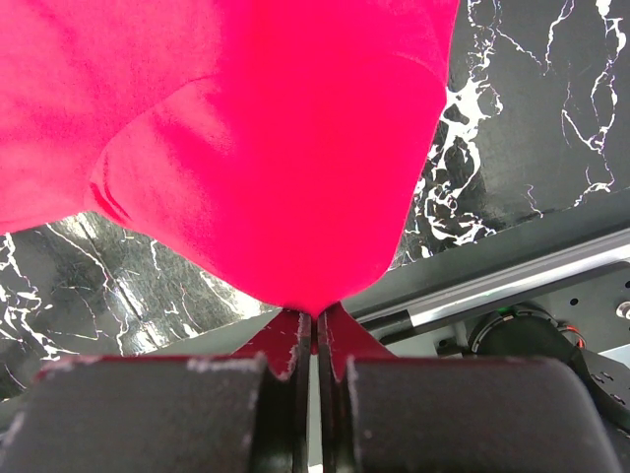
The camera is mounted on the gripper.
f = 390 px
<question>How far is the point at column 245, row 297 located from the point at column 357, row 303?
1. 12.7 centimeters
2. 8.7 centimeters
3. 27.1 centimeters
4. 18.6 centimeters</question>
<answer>2.</answer>
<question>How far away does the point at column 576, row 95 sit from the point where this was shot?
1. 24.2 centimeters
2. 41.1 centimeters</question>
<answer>1.</answer>
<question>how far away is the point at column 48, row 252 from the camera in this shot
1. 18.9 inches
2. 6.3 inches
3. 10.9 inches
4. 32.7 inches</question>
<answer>3.</answer>
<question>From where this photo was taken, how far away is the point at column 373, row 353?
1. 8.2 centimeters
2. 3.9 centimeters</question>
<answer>1.</answer>
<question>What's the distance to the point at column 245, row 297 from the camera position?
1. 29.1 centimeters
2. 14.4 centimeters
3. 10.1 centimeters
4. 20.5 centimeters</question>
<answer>1.</answer>
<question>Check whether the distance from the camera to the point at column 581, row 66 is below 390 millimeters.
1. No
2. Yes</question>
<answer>2.</answer>
